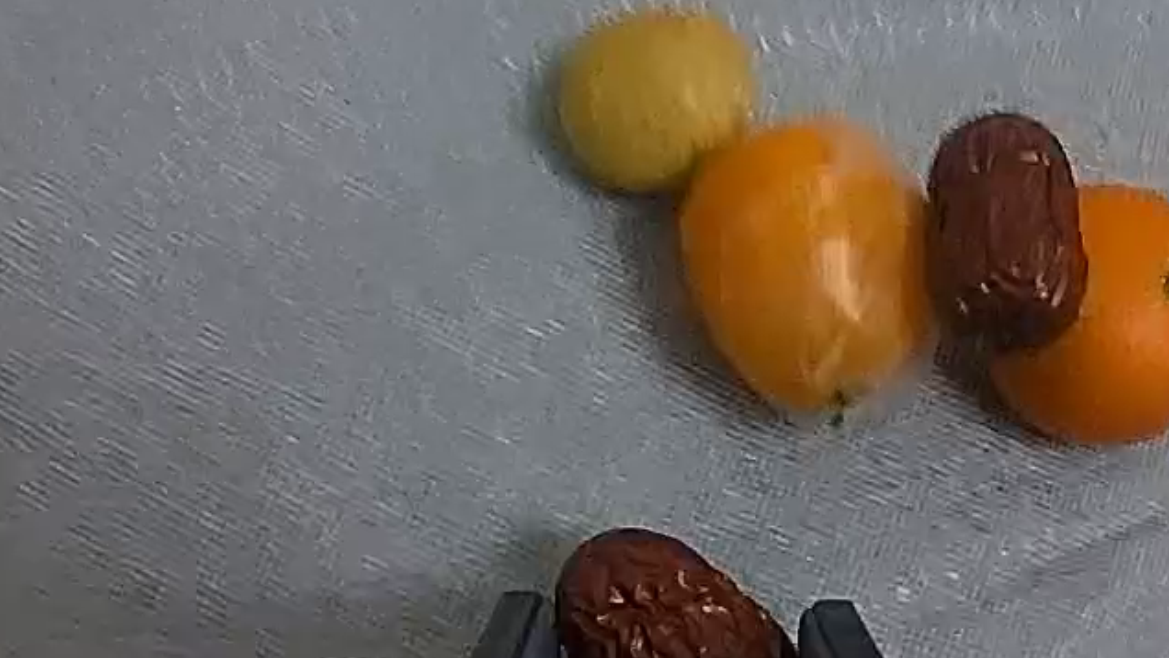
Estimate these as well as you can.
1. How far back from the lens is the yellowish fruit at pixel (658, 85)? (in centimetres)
Somewhere near 19.2cm.
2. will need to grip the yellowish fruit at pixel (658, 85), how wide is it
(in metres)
It's about 0.029m across.
